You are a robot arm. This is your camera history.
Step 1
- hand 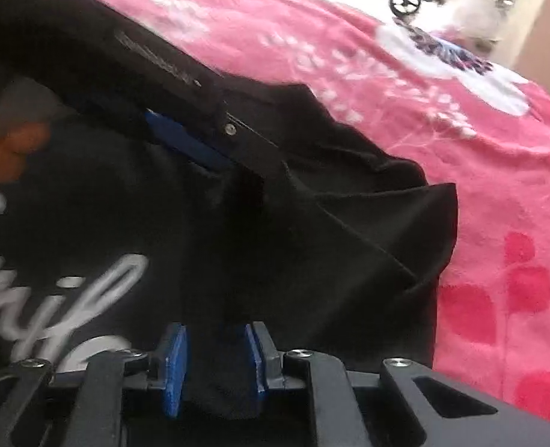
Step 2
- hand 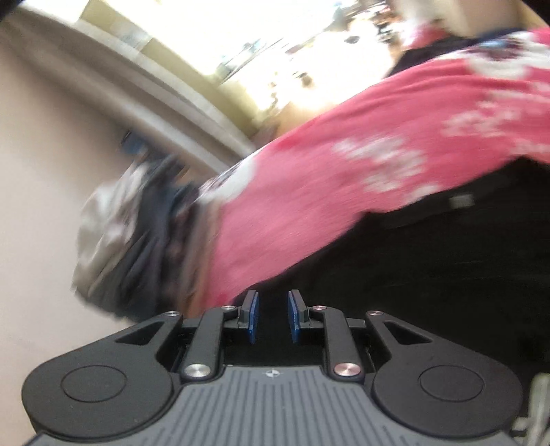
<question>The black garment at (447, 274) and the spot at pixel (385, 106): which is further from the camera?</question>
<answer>the spot at pixel (385, 106)</answer>
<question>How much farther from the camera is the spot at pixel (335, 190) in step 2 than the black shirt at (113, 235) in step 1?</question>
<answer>8.0 cm</answer>
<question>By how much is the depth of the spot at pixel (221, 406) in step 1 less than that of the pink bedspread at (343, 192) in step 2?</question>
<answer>12.9 cm</answer>
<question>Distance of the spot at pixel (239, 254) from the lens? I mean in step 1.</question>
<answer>23.3 cm</answer>
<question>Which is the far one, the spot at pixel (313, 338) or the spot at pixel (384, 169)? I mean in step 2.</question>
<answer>the spot at pixel (384, 169)</answer>
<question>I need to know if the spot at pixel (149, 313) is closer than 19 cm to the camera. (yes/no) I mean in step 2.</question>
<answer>no</answer>
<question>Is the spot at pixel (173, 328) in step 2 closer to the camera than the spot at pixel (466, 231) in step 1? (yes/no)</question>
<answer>yes</answer>
